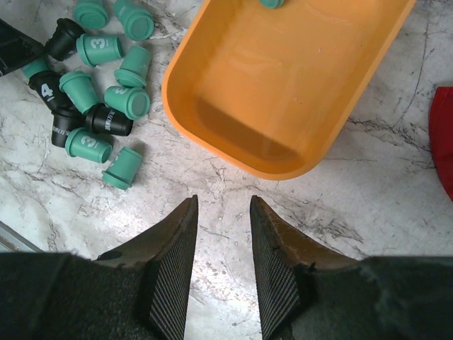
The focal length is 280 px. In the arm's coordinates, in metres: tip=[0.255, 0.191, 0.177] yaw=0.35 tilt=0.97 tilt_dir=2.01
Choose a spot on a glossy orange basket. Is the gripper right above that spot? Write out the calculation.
Glossy orange basket: pixel (265, 84)
Going straight down, the gripper lands at: (243, 200)
Offset right in the image ≈ 0.027 m
Offset up in the image ≈ 0.126 m
Image right, in the arm's axes = (cos(yaw), sin(yaw)) = (cos(0.35), sin(0.35)) = (0.939, 0.343)
Image up, in the arm's axes = (-sin(yaw), cos(yaw)) = (-0.343, 0.939)
Move = offset right * image right + offset up * image up = 0.027 * (0.939, 0.343) + 0.126 * (-0.343, 0.939) = (-0.018, 0.128) m
Target = tip + move = (0.255, 0.191) + (-0.018, 0.128) = (0.237, 0.319) m
Distance to move = sqrt((-0.018)^2 + 0.128^2) = 0.129 m
Lined up (within 0.02 m)? 0.129 >= 0.02, so no
